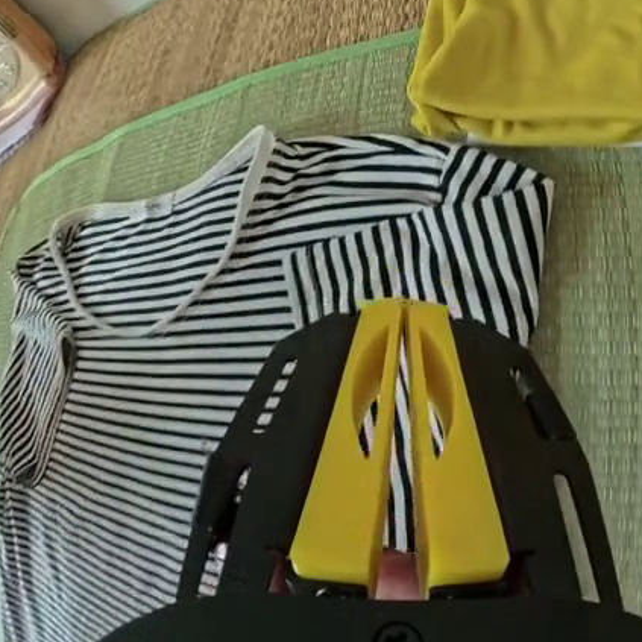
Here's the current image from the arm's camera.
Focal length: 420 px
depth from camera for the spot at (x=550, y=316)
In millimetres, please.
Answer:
The range from the camera to the spot at (x=550, y=316) is 189 mm.
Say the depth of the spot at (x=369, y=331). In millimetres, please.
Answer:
The spot at (x=369, y=331) appears at a camera distance of 104 mm.
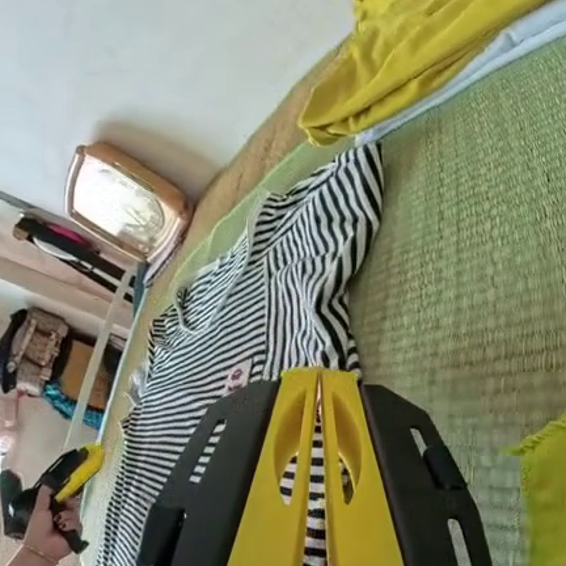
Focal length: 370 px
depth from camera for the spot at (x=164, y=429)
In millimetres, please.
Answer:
The range from the camera to the spot at (x=164, y=429) is 441 mm.
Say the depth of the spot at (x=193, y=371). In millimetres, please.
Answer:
The spot at (x=193, y=371) appears at a camera distance of 431 mm.
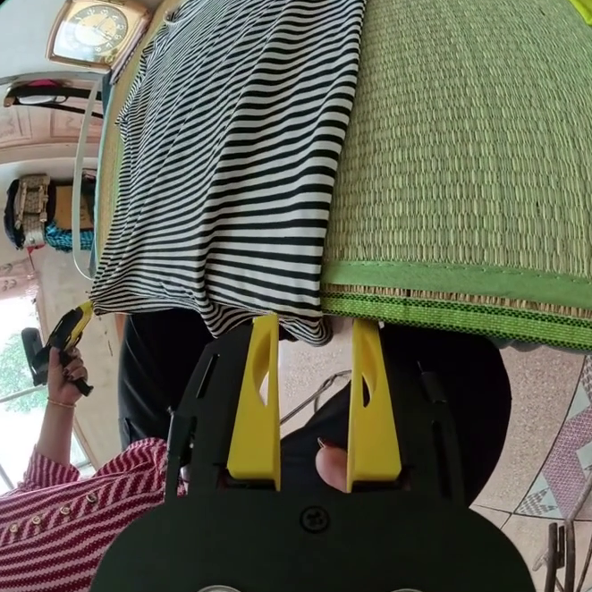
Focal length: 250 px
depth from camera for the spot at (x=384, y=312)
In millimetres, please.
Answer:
The range from the camera to the spot at (x=384, y=312) is 123 mm.
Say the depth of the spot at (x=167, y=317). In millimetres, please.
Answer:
The spot at (x=167, y=317) appears at a camera distance of 389 mm.
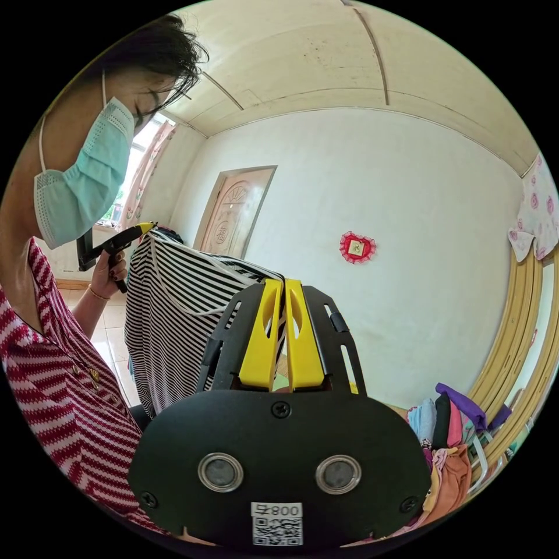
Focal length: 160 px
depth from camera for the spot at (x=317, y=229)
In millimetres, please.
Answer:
The range from the camera to the spot at (x=317, y=229) is 1841 mm.
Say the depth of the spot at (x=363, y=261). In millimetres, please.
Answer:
The spot at (x=363, y=261) appears at a camera distance of 1576 mm.
